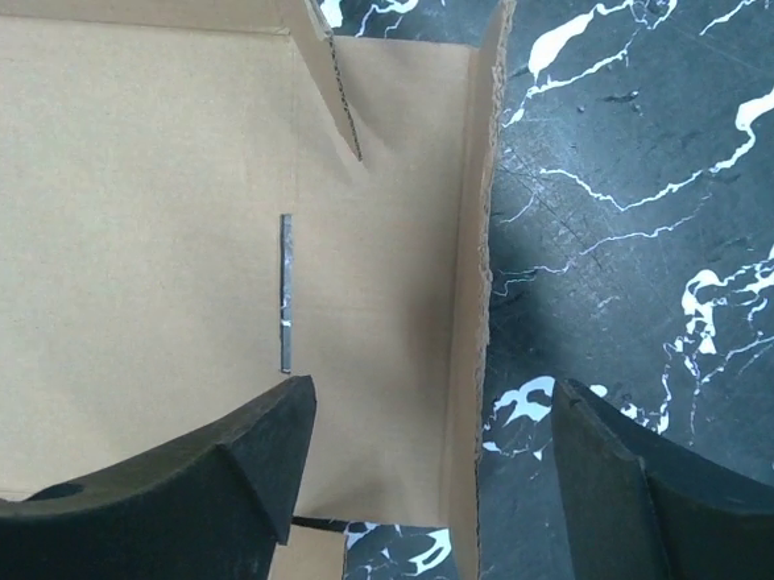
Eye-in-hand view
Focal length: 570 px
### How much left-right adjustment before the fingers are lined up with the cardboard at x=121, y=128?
left 111 mm

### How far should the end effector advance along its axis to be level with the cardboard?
102 mm

